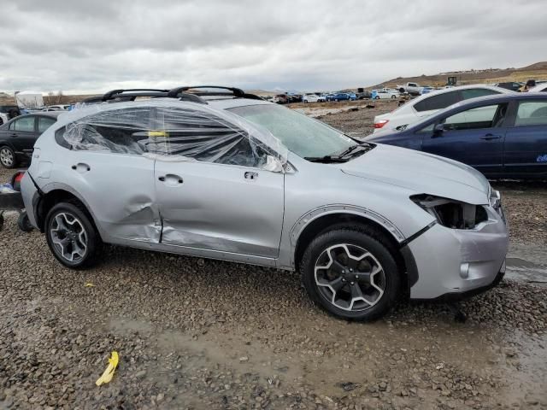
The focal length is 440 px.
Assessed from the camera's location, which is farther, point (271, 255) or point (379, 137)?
point (379, 137)

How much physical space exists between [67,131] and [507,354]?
424cm

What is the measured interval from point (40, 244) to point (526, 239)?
18.1 feet

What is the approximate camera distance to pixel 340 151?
391 cm

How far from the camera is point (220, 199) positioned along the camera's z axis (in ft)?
11.4

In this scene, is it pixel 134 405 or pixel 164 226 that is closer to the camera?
pixel 134 405

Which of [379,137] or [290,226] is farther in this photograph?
[379,137]

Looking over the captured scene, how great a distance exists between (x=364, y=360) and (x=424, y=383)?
1.31ft

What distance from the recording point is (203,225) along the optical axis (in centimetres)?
362

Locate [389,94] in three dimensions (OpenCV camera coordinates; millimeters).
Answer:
(15306, -14628, 58562)

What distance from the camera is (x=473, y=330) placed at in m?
3.13

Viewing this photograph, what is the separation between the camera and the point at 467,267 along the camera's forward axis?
296 centimetres

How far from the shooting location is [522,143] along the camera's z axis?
6.19 metres

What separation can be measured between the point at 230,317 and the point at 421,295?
1.45 meters

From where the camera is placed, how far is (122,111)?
4.18 metres

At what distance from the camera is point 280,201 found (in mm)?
3287

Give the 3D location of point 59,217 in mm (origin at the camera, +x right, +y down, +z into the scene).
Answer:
(-2093, 121, 4332)

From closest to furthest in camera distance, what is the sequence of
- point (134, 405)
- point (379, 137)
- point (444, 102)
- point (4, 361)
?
point (134, 405)
point (4, 361)
point (379, 137)
point (444, 102)

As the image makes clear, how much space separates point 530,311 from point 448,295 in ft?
2.79

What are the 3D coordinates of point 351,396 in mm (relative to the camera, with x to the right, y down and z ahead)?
(451, 1107, 2557)

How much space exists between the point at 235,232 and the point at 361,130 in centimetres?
1291

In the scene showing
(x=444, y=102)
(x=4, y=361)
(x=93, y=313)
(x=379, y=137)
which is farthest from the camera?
(x=444, y=102)

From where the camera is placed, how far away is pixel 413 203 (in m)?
3.01
